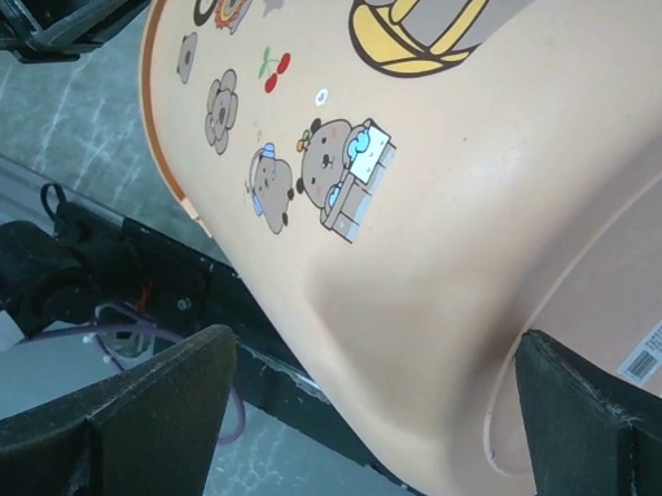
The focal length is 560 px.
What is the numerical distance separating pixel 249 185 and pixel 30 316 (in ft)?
1.188

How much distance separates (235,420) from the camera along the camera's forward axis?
56.9 cm

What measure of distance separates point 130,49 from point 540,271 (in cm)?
52.8

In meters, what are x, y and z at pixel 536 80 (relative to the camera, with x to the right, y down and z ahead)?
(0.047, -0.038, 0.124)

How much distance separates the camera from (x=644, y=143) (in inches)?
4.51

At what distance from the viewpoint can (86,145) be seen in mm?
607

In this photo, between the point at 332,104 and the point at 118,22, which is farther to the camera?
the point at 118,22

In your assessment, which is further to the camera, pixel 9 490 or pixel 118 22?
pixel 118 22

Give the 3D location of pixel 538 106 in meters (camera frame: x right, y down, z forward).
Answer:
(0.046, -0.031, 0.121)

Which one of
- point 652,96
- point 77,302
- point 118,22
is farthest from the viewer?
point 77,302

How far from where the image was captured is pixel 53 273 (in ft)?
1.548

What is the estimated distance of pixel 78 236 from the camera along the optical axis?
1.998 ft

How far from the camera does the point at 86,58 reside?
0.586 m

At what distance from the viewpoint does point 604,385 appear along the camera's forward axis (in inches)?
3.68

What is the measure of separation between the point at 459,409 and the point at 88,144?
55.8 centimetres

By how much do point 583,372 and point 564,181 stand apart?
1.61 inches

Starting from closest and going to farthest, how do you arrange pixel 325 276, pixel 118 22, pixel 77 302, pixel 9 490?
pixel 9 490
pixel 325 276
pixel 118 22
pixel 77 302

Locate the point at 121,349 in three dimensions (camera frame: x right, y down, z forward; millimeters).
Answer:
(-223, 109, 626)

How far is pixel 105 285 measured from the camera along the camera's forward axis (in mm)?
538

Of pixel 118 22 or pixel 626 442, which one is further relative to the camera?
pixel 118 22

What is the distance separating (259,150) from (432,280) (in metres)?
0.081

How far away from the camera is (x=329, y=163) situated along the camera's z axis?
0.157 meters

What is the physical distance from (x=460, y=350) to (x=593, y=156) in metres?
0.054
